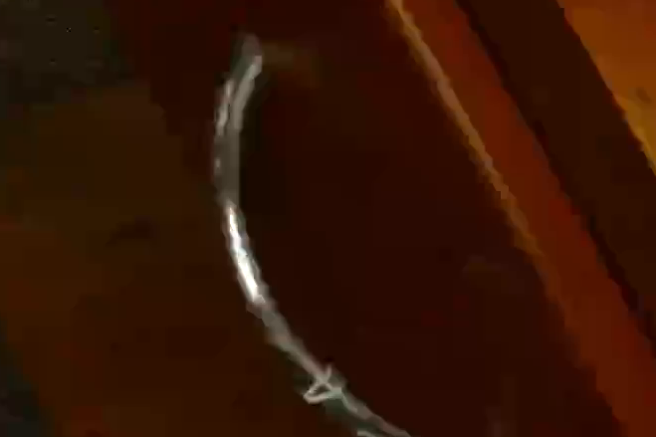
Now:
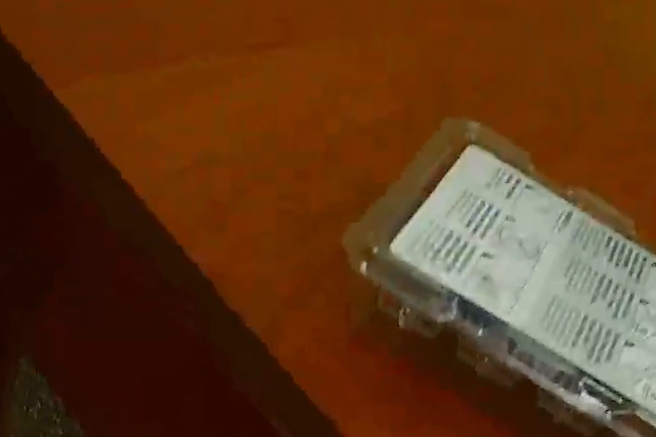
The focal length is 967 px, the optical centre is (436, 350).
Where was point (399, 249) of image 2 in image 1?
out of view
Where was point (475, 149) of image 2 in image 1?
out of view
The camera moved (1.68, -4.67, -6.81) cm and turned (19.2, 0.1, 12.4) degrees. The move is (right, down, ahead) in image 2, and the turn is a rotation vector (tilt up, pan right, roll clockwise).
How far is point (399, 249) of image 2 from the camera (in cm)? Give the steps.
Match in image 1: out of view, so can't triangulate
Depth by eye ≈ 25.0 cm
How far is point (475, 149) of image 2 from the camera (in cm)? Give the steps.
Match in image 1: out of view, so can't triangulate
Depth by eye ≈ 29.8 cm
